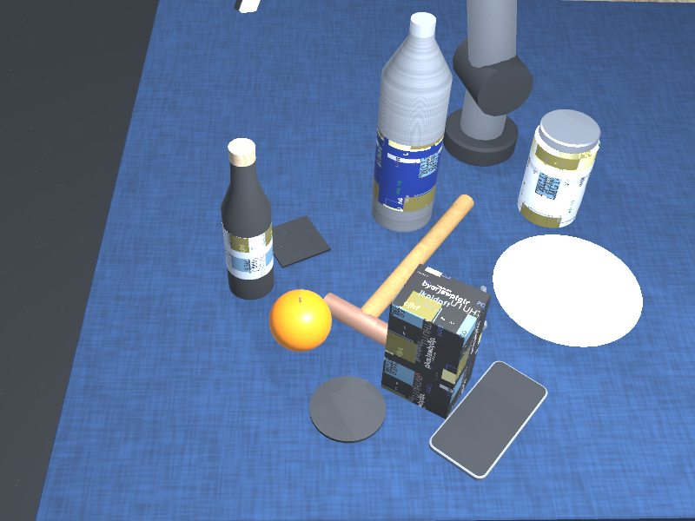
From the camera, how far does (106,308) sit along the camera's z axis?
1.07m

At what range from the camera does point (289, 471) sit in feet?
3.01

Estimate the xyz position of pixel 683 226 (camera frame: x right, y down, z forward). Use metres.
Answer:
(0.485, -0.050, 1.208)

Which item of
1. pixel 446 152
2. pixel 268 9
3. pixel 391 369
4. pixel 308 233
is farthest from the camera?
pixel 268 9

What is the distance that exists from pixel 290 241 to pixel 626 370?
46.9 centimetres

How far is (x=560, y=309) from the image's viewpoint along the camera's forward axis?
1.09 m

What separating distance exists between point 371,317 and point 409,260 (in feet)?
0.37

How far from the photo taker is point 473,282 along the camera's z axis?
1.12 meters

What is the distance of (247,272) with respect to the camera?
1.04 metres

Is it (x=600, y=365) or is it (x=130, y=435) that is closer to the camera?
(x=130, y=435)

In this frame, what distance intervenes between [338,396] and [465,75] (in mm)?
517

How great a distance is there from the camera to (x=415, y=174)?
110.2 centimetres

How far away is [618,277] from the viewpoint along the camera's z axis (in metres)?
1.11

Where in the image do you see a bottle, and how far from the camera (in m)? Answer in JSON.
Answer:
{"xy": [247, 226], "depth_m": 0.985}

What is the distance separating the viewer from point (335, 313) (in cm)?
104.9

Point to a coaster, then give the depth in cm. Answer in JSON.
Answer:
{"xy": [347, 409], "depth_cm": 97.2}

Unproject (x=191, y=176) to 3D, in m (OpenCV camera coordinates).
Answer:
(-0.232, -0.125, 1.242)

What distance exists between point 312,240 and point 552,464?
1.434 feet

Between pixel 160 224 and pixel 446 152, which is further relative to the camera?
pixel 446 152
